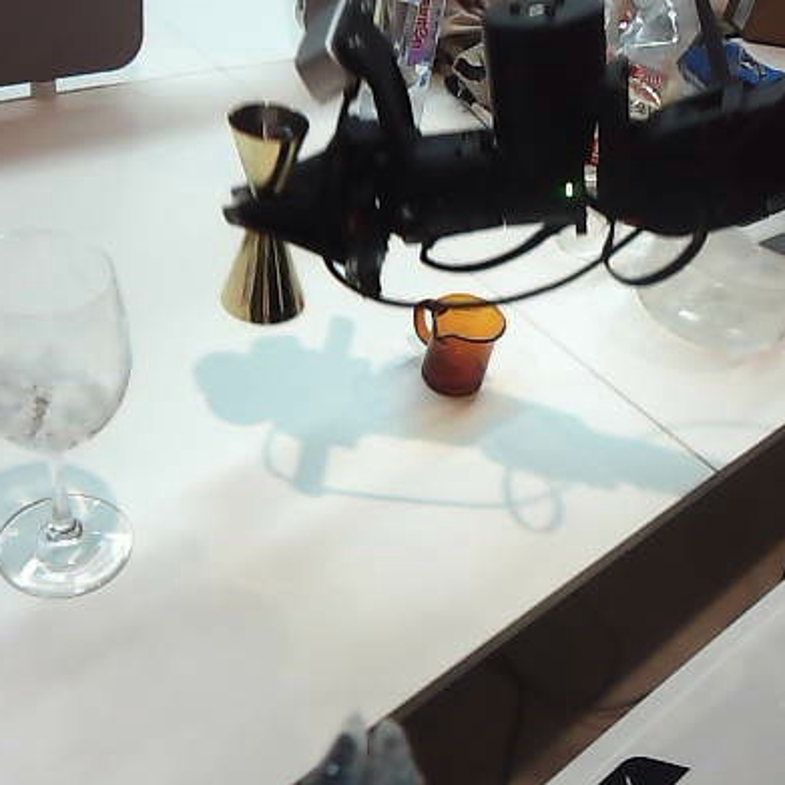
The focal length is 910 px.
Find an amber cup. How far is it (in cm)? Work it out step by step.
Position in the image: (458, 326)
Opposite edges: (459, 294), (459, 394)
Span in pixels = 394 - 294 = 100 px
True span ≈ 7.8 cm
Distance from the camera = focal length × true span / span in pixels = 910 × 7.8 / 100 = 71.0 cm
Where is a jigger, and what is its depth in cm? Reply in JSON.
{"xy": [262, 290], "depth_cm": 55.0}
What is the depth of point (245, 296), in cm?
55.2
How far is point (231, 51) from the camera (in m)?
1.057
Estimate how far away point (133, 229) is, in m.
0.783
